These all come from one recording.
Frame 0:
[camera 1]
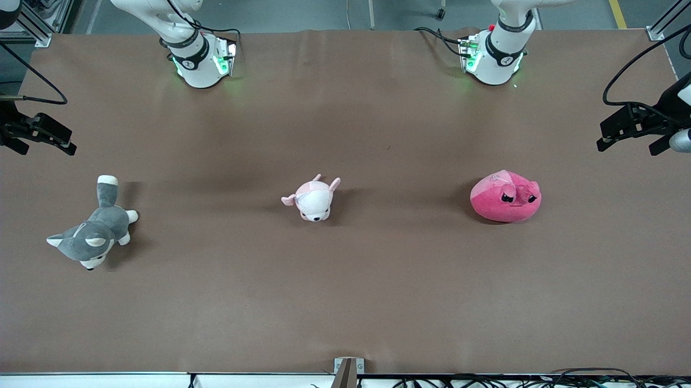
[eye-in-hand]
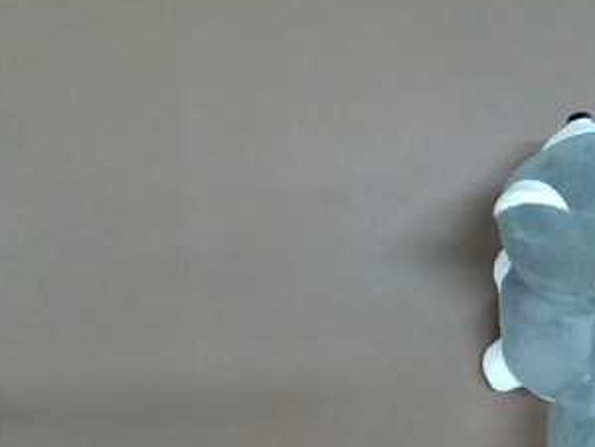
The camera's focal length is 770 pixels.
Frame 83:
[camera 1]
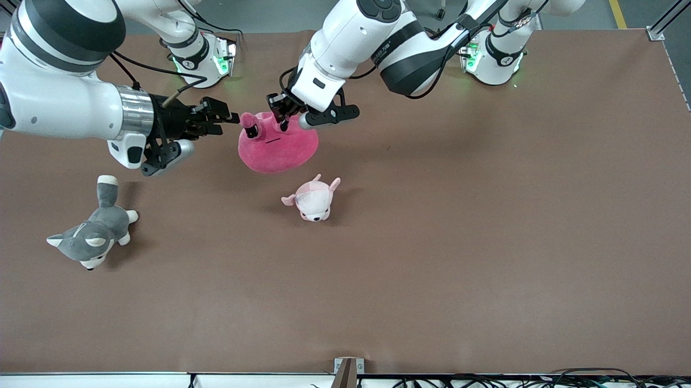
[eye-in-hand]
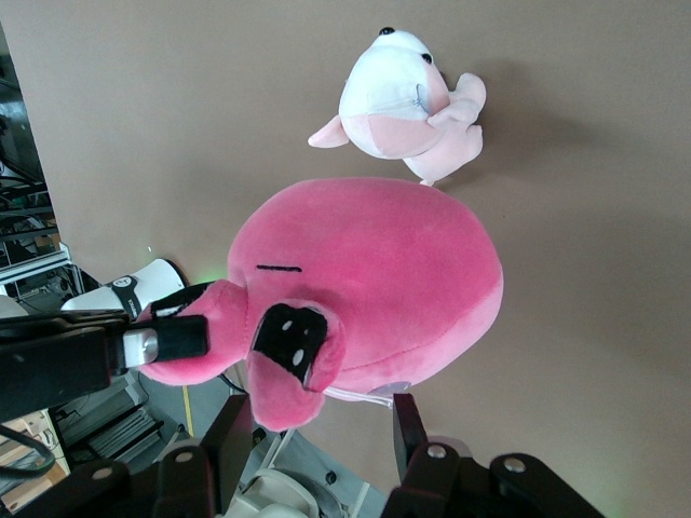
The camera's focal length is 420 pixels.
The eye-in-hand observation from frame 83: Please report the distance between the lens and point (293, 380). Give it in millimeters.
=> 174 millimetres
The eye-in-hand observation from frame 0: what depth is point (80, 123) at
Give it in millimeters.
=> 620 millimetres
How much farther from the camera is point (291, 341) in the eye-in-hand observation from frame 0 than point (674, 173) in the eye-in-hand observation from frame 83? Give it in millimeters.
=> 201 millimetres
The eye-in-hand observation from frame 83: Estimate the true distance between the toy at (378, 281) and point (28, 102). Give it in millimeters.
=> 1475 millimetres
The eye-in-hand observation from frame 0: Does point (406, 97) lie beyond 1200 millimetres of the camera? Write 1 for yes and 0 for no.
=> 0
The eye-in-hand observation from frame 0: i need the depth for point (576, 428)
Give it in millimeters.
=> 476 millimetres
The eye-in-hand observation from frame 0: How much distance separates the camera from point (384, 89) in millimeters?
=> 600 millimetres
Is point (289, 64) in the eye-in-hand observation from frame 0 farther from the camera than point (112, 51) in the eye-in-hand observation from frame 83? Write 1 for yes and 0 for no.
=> 0
